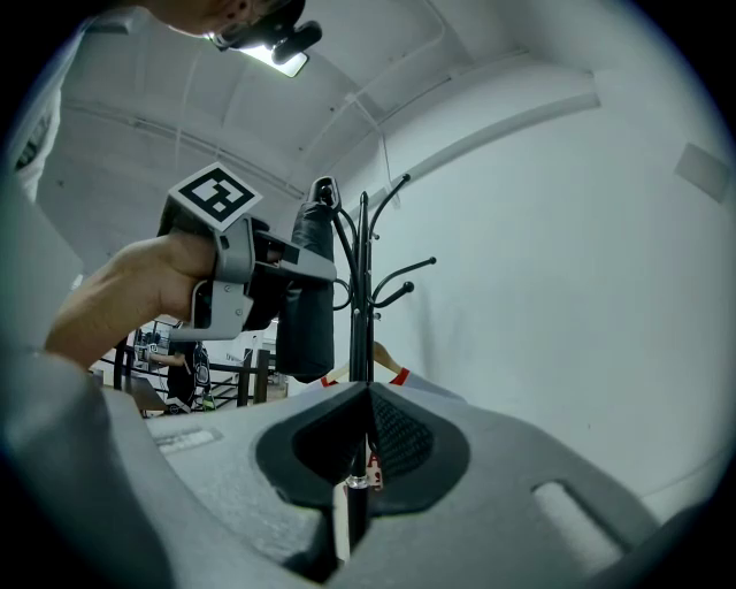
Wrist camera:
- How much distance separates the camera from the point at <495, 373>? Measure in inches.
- about 16.2 in
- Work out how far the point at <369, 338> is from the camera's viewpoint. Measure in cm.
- about 37.3 cm
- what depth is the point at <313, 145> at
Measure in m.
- about 1.761 m
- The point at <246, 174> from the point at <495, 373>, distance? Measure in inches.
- about 132.6 in
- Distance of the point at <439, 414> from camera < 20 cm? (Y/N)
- Y
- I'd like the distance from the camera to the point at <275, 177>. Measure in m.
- about 2.156 m
